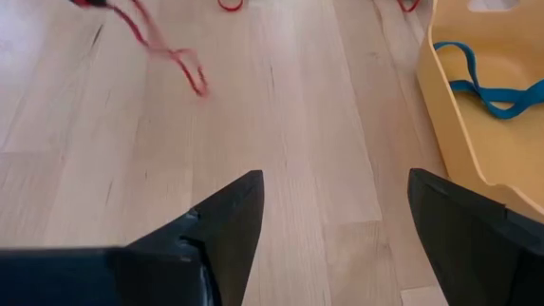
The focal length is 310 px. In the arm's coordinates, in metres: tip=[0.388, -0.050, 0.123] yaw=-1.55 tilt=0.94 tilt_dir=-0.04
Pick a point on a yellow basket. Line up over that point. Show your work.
Yellow basket: at (513, 144)
Going straight down, the gripper lands at: (302, 258)
Offset right in the image ≈ 0.186 m
Offset up in the image ≈ 0.097 m
Image right, in the arm's axes = (cos(yaw), sin(yaw)) = (cos(-1.55), sin(-1.55)) = (0.021, -1.000)
Image up, in the arm's axes = (-sin(yaw), cos(yaw)) = (1.000, 0.021)
Move = offset right × image right + offset up × image up = 0.186 × (0.021, -1.000) + 0.097 × (1.000, 0.021) = (0.101, -0.184) m
Goal = tip + move = (0.388, -0.050) + (0.101, -0.184) = (0.489, -0.234) m
Length of the move = √(0.101² + (-0.184)²) = 0.210 m
Lined up already (within 0.02 m)? 0.210 ≥ 0.02, so no
